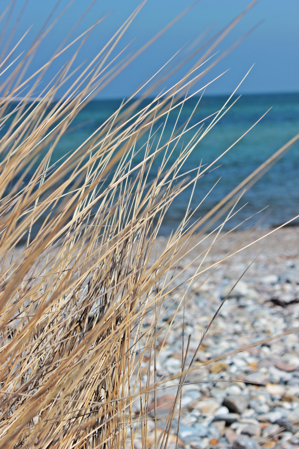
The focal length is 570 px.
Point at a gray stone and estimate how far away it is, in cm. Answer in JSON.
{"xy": [192, 432], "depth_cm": 117.6}
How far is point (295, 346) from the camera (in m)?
1.475
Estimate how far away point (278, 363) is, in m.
1.400
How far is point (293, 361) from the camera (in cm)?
140.3
